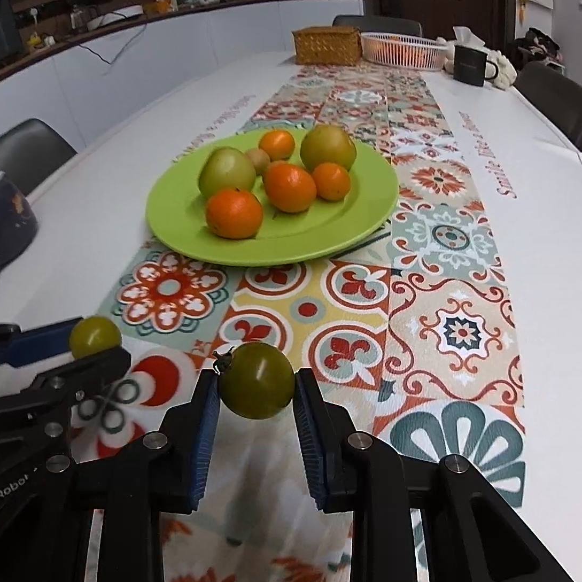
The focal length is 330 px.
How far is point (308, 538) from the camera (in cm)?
11.5
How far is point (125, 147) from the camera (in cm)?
44.4
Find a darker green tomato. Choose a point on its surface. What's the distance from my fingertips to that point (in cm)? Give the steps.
Where the fingertips would meet: at (258, 380), depth ≈ 12.9 cm
Darker green tomato: at (258, 387), depth ≈ 10.6 cm
Ahead = object depth - fingertip depth = 10.6 - 12.9 = -2.3 cm
Right of the fingertips ≈ 0.0 cm
Down from the fingertips ≈ -0.4 cm
Total distance = sqrt(ahead^2 + right^2 + down^2) = sqrt((-2.3)^2 + 0.0^2 + (-0.4)^2) = 2.3 cm
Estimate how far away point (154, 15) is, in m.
1.08
